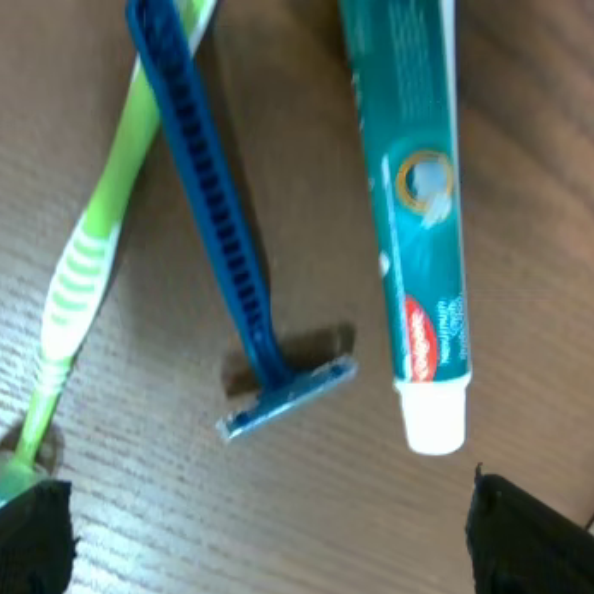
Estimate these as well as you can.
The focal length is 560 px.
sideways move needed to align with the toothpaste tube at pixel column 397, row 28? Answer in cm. Around 3.5 centimeters to the right.
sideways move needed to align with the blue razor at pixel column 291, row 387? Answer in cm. Around 1.0 centimeters to the right.
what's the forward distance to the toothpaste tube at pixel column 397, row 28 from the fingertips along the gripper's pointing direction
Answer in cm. Roughly 8.4 centimeters.
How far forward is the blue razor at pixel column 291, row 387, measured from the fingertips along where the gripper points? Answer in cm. 6.5 centimeters forward.
